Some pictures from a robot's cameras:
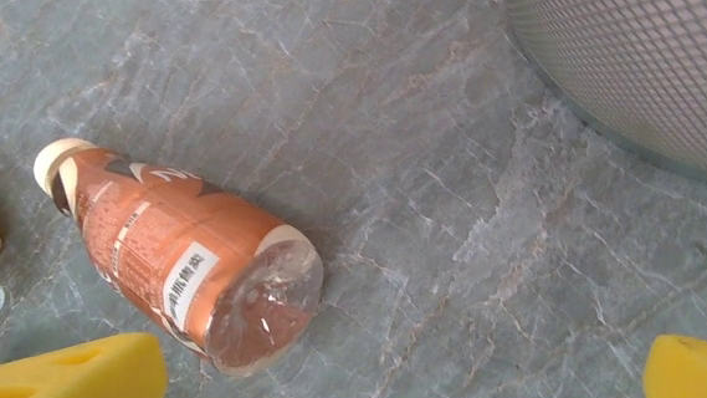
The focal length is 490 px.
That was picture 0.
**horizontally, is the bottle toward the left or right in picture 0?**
left

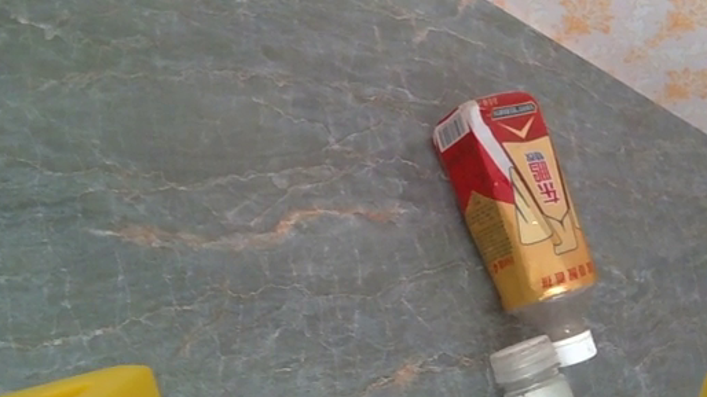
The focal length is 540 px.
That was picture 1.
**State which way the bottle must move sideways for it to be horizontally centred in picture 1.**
left

